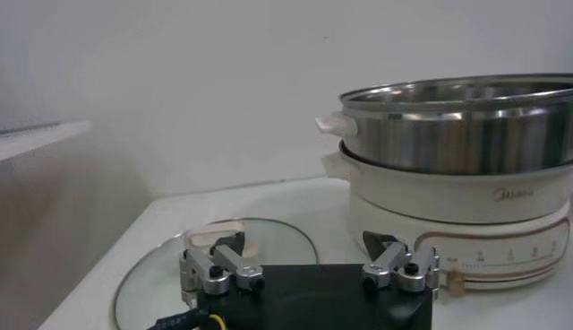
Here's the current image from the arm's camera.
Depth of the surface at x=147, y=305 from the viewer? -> around 36.7 cm
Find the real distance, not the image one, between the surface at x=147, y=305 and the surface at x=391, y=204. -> around 32.4 cm
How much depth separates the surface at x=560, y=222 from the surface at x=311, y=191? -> around 35.5 cm
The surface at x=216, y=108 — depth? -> around 67.5 cm
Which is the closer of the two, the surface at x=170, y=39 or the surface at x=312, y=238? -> the surface at x=312, y=238
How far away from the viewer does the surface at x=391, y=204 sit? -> around 33.7 cm
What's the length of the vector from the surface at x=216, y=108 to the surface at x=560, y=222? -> around 61.3 cm
